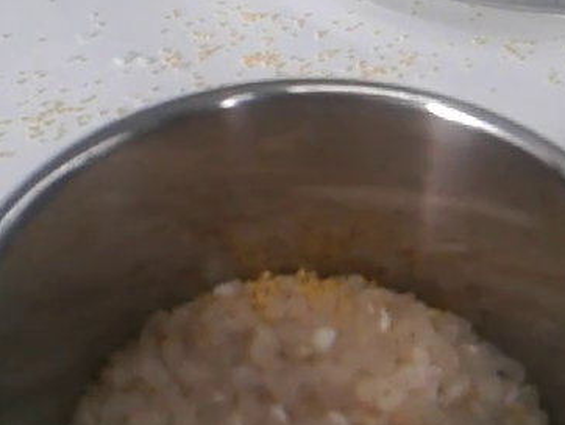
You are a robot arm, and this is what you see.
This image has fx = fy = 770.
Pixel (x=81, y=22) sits ten inches from the camera.
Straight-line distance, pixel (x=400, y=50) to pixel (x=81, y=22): four inches.
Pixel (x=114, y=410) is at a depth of four inches.
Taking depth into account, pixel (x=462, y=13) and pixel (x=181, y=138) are six inches apart.
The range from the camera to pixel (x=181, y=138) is four inches.
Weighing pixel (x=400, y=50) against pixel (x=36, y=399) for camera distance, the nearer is pixel (x=36, y=399).
